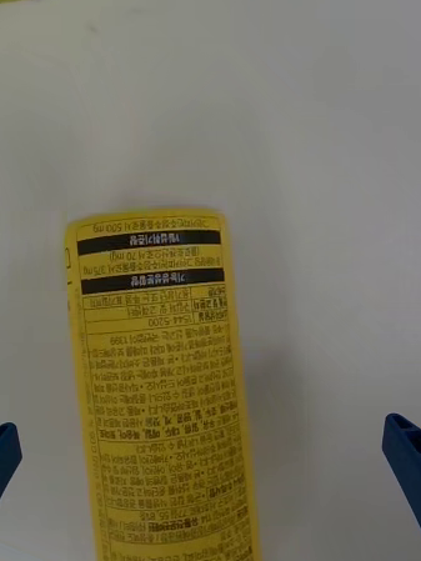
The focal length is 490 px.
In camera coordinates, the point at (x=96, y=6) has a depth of 22.8 cm.
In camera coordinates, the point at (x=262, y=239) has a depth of 21.7 cm.
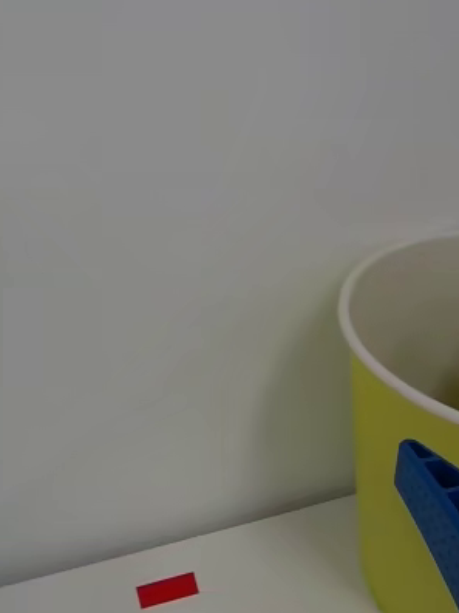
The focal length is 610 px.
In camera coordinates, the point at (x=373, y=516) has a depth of 40.9 cm.
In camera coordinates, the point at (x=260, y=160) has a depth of 36.8 cm.
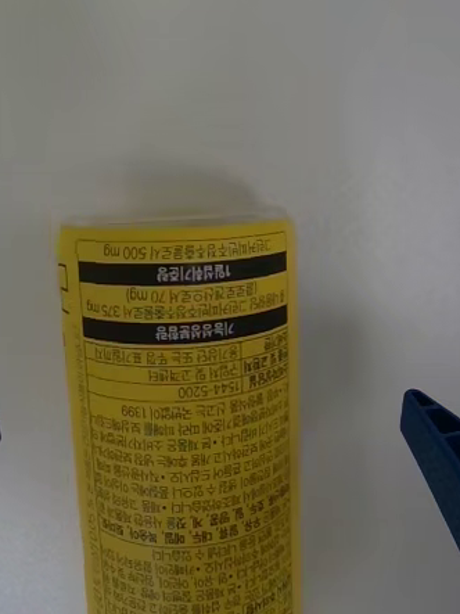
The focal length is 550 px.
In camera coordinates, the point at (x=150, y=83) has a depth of 16.8 cm.
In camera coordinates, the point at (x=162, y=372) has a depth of 12.4 cm.
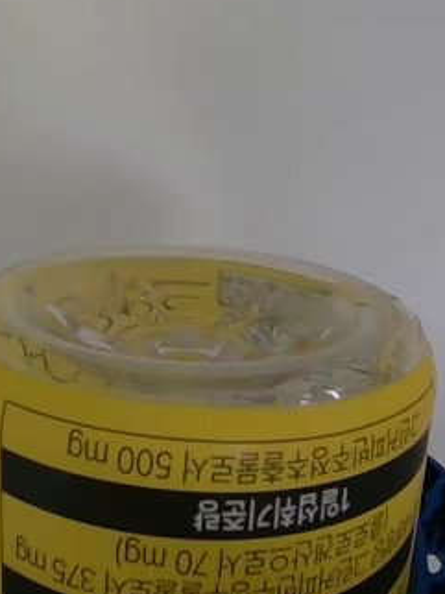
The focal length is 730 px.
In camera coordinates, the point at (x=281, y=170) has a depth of 20.7 cm.
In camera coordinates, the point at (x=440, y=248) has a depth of 20.9 cm.
